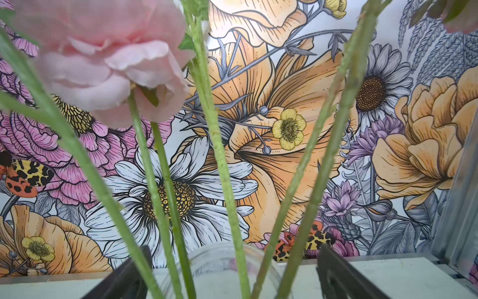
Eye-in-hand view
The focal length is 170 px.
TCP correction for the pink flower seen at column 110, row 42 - Left: 5.1 cm, then up: 9.7 cm.
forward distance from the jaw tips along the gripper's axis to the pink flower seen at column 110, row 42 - 2.3 cm.
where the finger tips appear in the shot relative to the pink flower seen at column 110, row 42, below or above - Below.
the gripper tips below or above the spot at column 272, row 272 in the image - Above.
